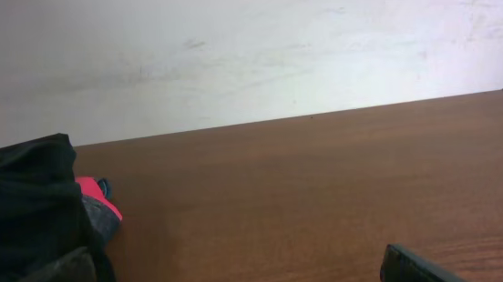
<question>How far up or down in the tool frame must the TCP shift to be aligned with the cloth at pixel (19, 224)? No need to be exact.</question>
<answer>Down by 8 cm.</answer>
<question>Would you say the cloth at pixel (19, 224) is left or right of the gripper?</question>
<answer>Left.</answer>
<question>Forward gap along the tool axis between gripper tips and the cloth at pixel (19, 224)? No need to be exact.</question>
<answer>11 cm.</answer>
